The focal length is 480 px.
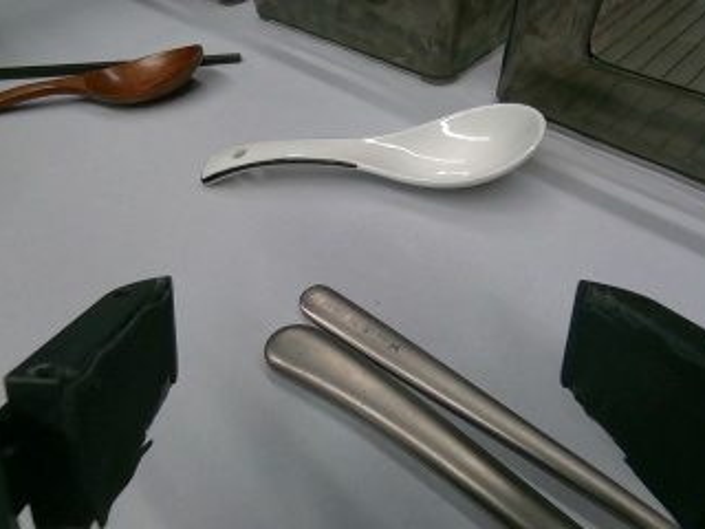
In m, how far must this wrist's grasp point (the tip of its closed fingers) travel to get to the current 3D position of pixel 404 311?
0.044

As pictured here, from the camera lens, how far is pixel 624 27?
25.4 cm

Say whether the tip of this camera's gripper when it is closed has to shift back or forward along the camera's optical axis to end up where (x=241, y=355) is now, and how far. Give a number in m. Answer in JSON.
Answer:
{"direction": "forward", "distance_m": 0.034}

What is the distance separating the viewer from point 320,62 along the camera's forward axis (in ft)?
0.844

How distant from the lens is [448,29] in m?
0.216

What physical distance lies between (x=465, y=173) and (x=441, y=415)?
0.087 meters

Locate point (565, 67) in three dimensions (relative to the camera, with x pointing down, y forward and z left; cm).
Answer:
(-7.5, 18.8, -8.1)

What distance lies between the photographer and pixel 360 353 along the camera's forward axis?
0.143m

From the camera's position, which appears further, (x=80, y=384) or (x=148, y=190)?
(x=148, y=190)

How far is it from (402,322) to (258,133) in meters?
0.121

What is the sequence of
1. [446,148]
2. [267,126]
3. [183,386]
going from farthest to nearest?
[267,126], [446,148], [183,386]

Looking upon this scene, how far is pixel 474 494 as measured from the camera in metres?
0.115

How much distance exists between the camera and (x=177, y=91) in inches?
9.86

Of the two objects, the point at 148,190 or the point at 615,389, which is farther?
the point at 148,190

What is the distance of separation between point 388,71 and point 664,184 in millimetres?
134

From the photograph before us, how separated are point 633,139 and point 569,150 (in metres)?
0.022

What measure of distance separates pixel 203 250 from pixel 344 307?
0.061 meters

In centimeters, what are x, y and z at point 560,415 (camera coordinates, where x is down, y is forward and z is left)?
(4.0, 13.0, -5.5)

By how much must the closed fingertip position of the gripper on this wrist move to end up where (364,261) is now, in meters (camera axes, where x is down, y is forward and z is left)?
(-0.010, 0.055, -0.003)

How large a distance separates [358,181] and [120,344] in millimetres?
137

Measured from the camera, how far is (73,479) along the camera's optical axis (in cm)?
6.0

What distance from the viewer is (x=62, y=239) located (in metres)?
0.185

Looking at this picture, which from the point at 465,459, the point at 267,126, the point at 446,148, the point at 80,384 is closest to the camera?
the point at 80,384

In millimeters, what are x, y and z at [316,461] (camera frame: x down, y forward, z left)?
(52, 125, 10)

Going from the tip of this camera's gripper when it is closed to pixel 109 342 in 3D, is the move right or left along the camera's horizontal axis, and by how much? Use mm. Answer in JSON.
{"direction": "left", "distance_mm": 37}

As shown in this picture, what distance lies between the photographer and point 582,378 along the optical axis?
0.277 feet

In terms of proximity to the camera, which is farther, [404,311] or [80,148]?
[80,148]
